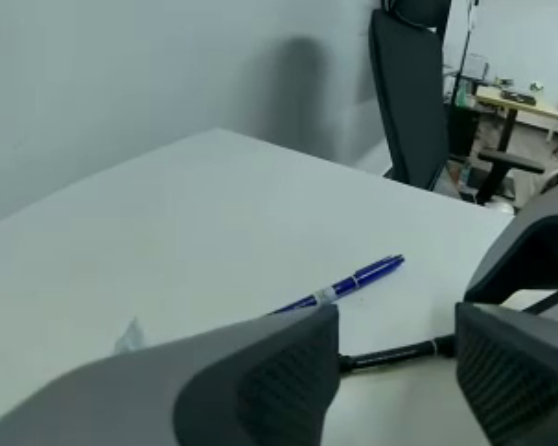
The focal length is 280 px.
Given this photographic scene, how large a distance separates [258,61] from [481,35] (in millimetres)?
4585

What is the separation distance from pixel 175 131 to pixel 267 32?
0.318 m

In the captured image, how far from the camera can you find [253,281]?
22.9 cm

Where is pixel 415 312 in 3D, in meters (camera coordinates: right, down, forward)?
(0.092, 0.069, 0.184)

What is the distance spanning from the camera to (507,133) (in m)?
1.474

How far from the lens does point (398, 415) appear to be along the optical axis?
133 mm

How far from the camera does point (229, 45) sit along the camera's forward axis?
1.773ft

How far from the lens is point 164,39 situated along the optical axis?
44.2 centimetres

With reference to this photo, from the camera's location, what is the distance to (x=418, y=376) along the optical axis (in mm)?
147

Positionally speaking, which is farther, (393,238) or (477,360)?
(393,238)

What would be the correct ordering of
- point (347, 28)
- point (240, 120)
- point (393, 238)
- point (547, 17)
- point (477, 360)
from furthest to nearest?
point (547, 17) → point (347, 28) → point (240, 120) → point (393, 238) → point (477, 360)

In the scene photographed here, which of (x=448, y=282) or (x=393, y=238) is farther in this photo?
(x=393, y=238)

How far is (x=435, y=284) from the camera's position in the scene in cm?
20.0

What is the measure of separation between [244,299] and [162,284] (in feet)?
0.217

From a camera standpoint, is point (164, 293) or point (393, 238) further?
point (393, 238)

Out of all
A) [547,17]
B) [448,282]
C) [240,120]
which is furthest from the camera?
[547,17]

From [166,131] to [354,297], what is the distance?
474 mm

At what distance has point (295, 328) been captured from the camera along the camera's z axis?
0.280ft

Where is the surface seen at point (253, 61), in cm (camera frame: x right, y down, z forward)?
(-8.2, -36.3, 60.6)

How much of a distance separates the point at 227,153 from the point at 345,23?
733mm

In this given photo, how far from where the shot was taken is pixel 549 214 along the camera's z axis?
11.6 cm

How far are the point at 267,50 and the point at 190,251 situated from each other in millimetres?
565

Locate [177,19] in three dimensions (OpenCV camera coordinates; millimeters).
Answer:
(-207, -335, 436)
